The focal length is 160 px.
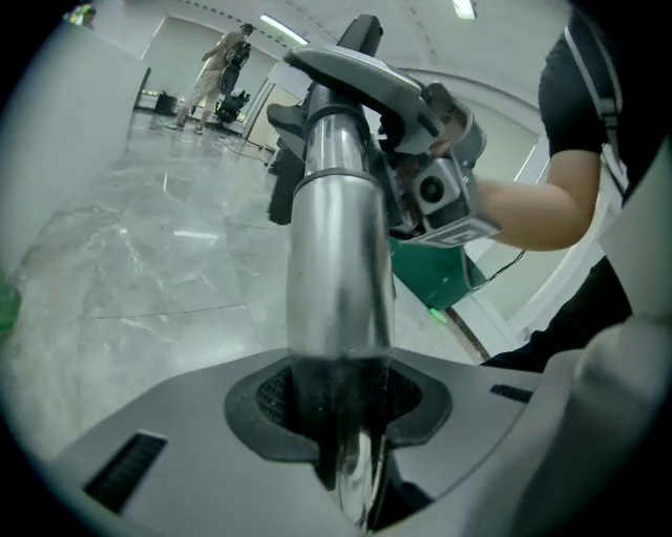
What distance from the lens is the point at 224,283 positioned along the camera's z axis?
0.39m

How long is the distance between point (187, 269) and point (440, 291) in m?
1.53

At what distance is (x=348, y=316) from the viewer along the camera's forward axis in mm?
74

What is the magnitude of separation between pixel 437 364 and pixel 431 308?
1.40 metres

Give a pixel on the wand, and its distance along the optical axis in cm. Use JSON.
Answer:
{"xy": [336, 263], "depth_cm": 7.8}

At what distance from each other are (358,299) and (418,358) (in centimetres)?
5.1

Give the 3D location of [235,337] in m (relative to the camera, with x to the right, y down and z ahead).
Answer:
(-0.225, 0.164, 0.309)

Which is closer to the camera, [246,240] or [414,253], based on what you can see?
[246,240]

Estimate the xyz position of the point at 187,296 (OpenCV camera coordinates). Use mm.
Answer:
(-350, 74, 294)

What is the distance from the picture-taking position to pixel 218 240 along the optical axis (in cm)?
48.2

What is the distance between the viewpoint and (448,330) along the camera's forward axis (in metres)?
1.13

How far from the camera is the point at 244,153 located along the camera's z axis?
69.27 inches

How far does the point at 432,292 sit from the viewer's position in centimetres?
120.2

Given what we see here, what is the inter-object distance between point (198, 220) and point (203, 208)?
0.350ft

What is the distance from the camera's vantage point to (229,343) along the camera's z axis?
28.9cm

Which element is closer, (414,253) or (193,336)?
(193,336)

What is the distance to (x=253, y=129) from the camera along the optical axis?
299.4 centimetres

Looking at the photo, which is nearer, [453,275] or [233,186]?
[233,186]
